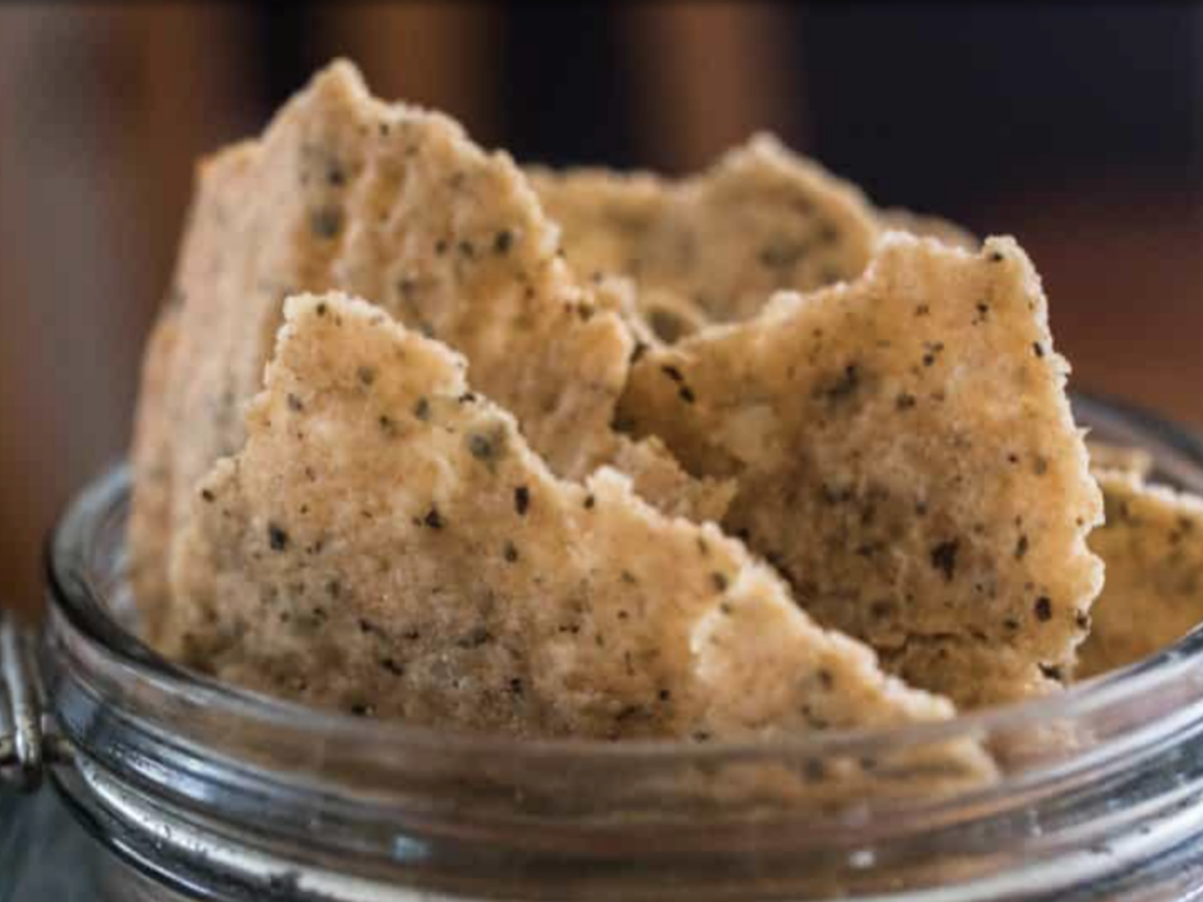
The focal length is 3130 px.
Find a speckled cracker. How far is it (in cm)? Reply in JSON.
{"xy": [484, 570], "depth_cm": 23.9}
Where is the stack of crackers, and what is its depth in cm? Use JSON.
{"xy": [620, 449], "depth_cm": 24.8}
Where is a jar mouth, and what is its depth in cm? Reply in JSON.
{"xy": [689, 802], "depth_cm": 22.4}
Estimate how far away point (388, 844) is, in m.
0.232
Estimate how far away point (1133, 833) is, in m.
0.239
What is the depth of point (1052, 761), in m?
0.230
